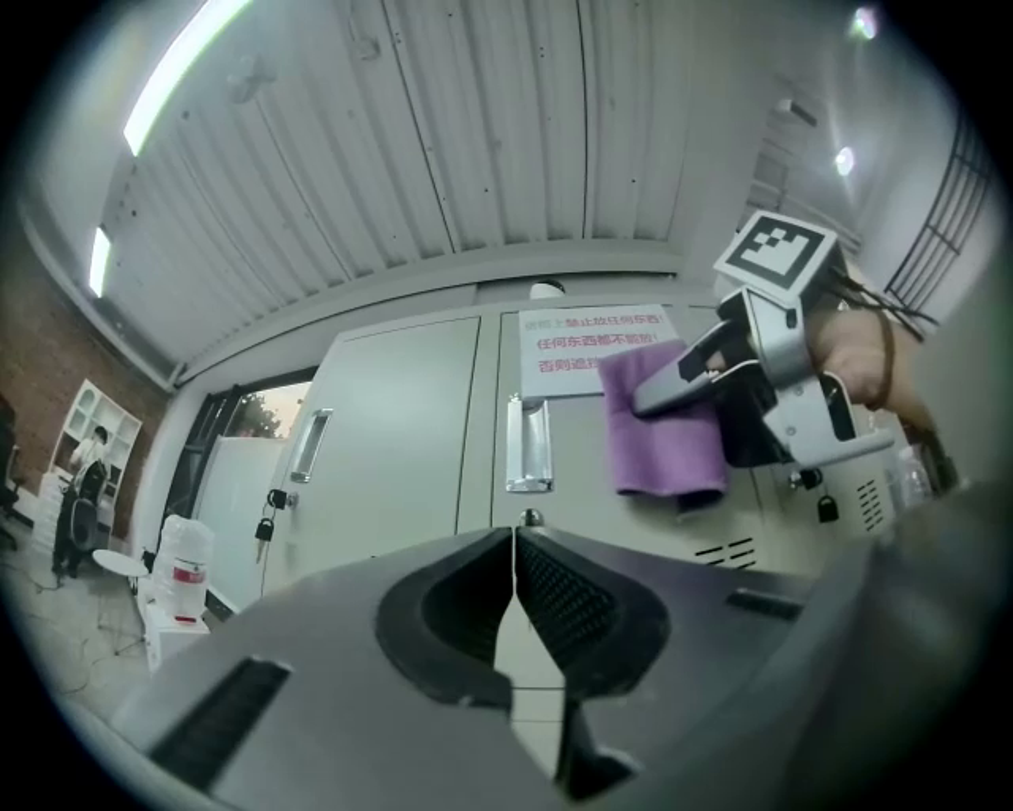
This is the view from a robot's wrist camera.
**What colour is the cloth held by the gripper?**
The cloth is purple.

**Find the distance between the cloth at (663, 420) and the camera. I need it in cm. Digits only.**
17.4

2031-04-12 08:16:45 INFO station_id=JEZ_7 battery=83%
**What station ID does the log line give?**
JEZ_7

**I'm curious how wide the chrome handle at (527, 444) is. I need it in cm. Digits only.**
4.1

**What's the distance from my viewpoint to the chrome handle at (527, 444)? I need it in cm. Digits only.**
22.9

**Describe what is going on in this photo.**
A hand-held gripper with a black-and-white square marker on it is holding a cloth against the front of a pale metal cabinet with silver handles and small locks. Another gripper's closed jaws fill the bottom of the view. Behind are a ribbed ceiling with strip lights, a large water bottle and a person near white shelves on the left.

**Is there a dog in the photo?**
No, there isn't.

